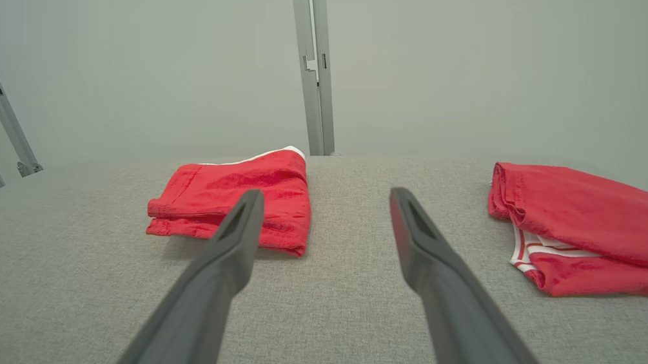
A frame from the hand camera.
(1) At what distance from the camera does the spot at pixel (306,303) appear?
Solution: 27.0cm
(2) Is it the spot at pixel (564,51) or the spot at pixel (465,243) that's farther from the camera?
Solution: The spot at pixel (564,51)
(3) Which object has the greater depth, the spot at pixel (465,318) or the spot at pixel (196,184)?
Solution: The spot at pixel (196,184)
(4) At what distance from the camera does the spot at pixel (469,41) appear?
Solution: 70.6cm
